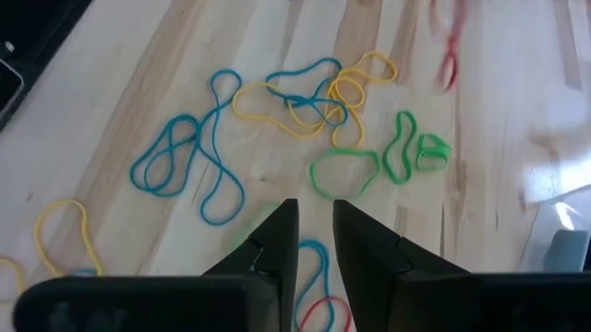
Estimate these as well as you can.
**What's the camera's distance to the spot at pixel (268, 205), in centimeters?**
Somewhere near 24.3 centimeters.

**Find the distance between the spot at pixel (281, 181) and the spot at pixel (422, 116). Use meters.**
I get 0.161 meters.

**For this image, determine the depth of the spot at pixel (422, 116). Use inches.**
The depth is 11.9 inches.

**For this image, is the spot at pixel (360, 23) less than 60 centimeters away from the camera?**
Yes

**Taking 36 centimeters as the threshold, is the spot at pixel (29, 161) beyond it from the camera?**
No

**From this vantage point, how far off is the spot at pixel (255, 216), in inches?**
Somewhere near 9.4 inches.

